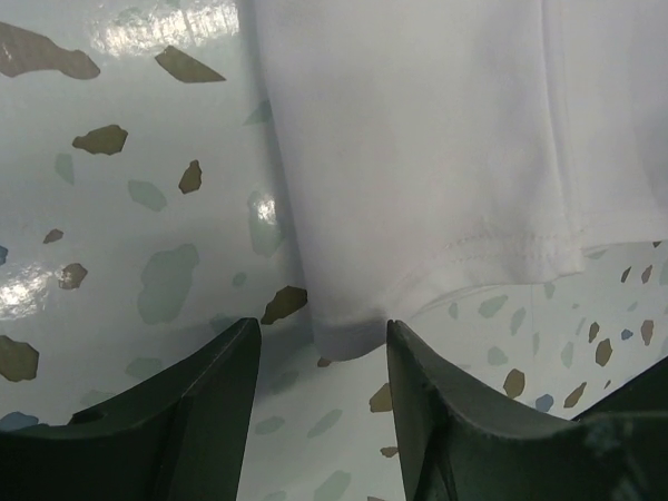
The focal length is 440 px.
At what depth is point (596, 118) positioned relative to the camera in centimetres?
19.6

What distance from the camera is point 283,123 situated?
13.8 centimetres

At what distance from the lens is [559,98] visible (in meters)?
0.173

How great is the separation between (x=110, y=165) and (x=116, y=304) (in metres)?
0.041

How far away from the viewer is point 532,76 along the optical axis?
0.554ft

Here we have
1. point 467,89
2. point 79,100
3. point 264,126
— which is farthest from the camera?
point 467,89

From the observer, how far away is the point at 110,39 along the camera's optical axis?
0.376 feet

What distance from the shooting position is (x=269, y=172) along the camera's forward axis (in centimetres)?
14.1

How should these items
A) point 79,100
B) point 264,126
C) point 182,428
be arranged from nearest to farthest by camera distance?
1. point 182,428
2. point 79,100
3. point 264,126

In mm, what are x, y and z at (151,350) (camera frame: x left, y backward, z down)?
(58, -140, 32)

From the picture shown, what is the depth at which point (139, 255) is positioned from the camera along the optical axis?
0.131 meters

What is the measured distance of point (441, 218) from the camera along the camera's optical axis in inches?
6.53

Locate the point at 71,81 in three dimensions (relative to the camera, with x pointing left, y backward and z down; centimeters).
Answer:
(6.8, -11.4, -4.4)

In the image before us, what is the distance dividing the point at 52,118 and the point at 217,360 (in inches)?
3.01

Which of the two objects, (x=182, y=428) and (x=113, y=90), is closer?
(x=182, y=428)

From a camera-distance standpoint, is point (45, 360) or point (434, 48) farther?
point (434, 48)

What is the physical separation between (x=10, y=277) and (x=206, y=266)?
2.04 inches

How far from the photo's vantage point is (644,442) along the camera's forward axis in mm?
32

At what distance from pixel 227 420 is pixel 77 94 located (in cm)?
9.2

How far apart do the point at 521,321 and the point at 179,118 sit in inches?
6.96

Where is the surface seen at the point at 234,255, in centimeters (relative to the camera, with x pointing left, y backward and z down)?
(3.3, -14.3, 0.2)

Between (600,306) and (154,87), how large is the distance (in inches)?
9.51

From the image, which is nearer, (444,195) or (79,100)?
(79,100)
